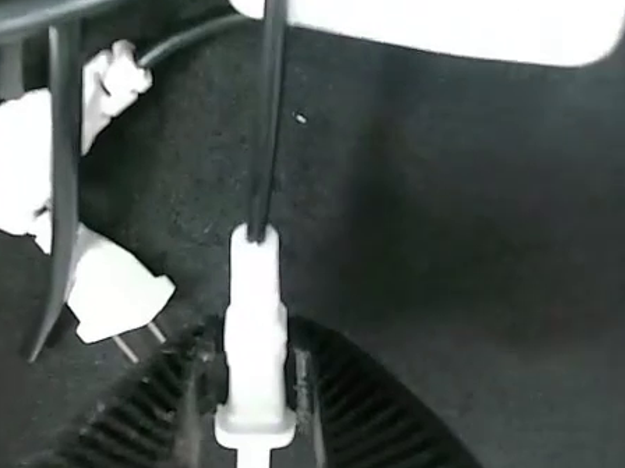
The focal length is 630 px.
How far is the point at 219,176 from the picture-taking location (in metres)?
0.124

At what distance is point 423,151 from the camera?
0.382 feet

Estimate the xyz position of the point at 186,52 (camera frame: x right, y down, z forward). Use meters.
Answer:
(-0.022, -0.031, 0.110)

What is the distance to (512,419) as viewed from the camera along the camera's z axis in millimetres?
159

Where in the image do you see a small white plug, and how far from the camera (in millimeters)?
(253,330), 120 millimeters

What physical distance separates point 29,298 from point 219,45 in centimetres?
8.1

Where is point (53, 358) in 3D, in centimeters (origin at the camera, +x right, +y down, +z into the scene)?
(-6.7, 3.2, 16.2)

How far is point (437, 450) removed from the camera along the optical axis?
3.66 inches

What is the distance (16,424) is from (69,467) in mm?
109

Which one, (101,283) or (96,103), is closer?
(96,103)

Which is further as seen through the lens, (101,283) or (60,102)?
(101,283)

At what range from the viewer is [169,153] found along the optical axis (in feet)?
0.399

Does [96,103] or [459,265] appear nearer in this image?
[96,103]

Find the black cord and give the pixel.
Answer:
(271,94)

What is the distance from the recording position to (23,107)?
0.111 m

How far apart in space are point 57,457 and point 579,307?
0.105 metres

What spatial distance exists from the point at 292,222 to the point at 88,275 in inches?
1.73

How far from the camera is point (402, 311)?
0.460 ft

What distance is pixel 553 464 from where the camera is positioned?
0.552 feet
